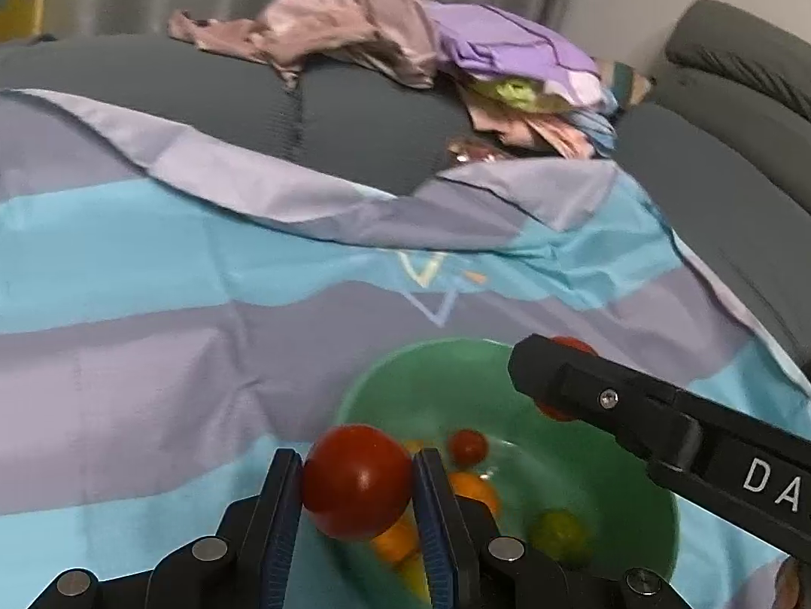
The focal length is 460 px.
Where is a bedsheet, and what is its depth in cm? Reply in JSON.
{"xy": [52, 327], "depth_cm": 31.1}
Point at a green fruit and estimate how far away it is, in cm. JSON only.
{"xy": [557, 534], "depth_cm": 24.2}
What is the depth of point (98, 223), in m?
0.441
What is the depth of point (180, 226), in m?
0.473
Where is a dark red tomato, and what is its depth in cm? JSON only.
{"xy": [356, 486], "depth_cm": 11.1}
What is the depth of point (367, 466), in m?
0.113
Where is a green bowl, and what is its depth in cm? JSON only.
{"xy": [428, 391], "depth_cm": 30.3}
